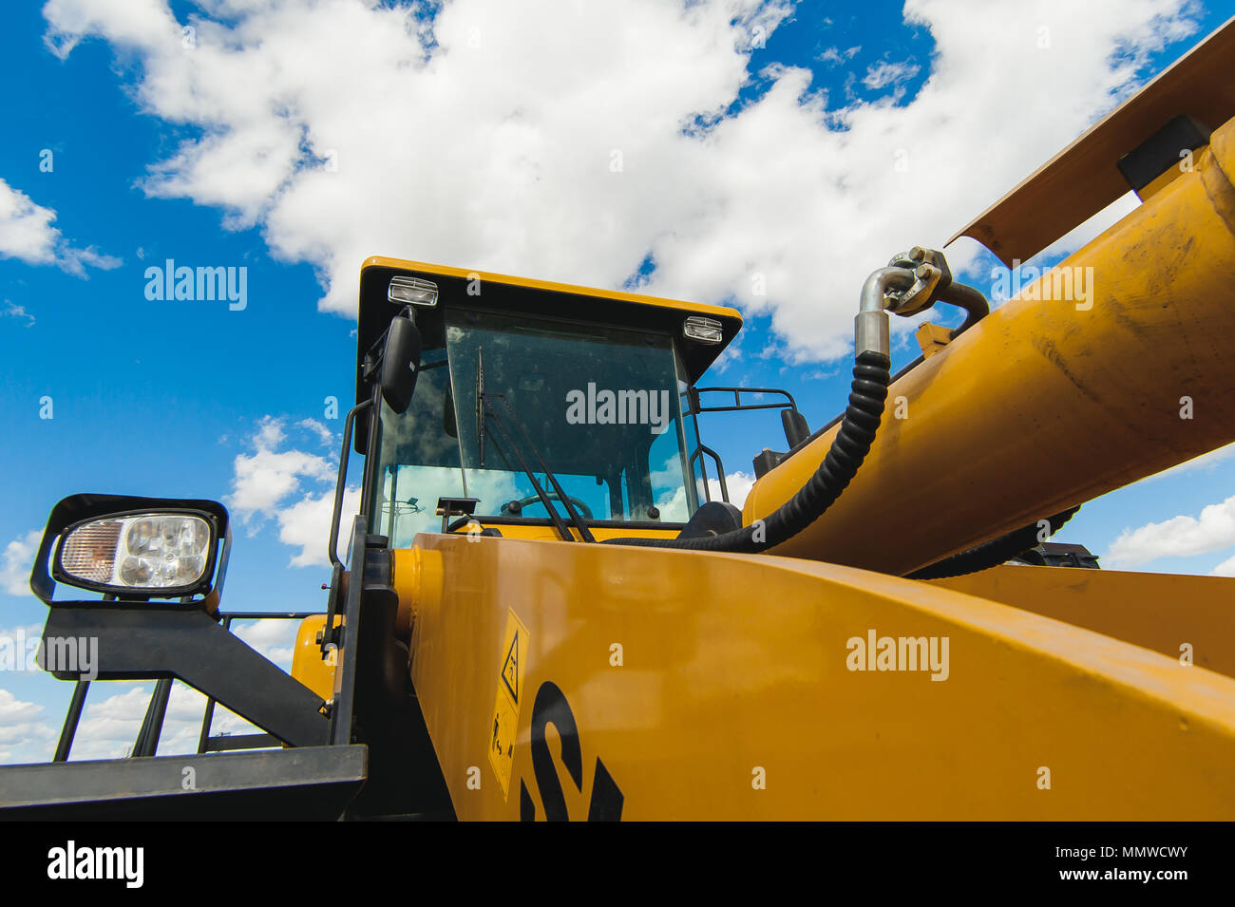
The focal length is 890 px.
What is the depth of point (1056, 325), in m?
1.33
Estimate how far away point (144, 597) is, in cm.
200.9
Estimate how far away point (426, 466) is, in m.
3.28
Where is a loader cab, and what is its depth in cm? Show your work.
Pixel: (534, 403)
Edges: (359, 395), (690, 406)
Size in pixels = √((690 - 359)² + (406 - 395)²) = 331 px
Real size ≈ 125.7 cm
Depth = focal length · real size / size in pixels = 890 · 125.7 / 331 = 338.0 cm
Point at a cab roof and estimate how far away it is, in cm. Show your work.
Pixel: (538, 304)
Edges: (363, 289), (741, 326)
Size in pixels = √((741 - 363)² + (326 - 289)²) = 380 px
Real size ≈ 149.6 cm
Depth = focal length · real size / size in pixels = 890 · 149.6 / 380 = 350.4 cm
